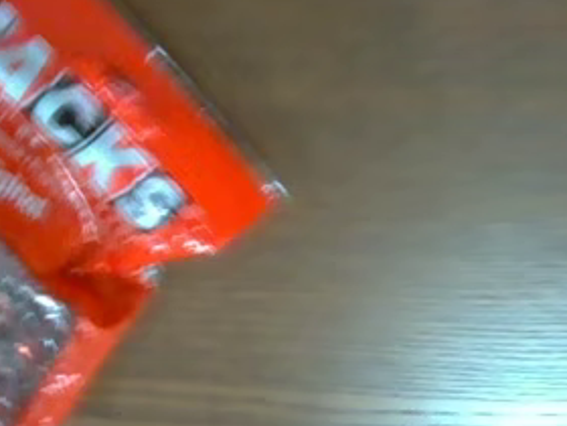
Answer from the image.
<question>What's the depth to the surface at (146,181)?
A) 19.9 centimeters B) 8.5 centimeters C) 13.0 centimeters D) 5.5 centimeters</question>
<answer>A) 19.9 centimeters</answer>
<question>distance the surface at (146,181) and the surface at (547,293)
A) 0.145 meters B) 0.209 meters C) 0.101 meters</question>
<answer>A) 0.145 meters</answer>
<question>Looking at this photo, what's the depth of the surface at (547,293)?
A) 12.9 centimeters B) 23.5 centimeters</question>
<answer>B) 23.5 centimeters</answer>
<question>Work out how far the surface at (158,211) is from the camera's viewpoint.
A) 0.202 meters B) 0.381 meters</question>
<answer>A) 0.202 meters</answer>
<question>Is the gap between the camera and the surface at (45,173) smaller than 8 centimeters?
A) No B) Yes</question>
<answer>A) No</answer>
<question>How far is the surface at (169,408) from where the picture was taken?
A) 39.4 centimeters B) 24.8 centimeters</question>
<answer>B) 24.8 centimeters</answer>
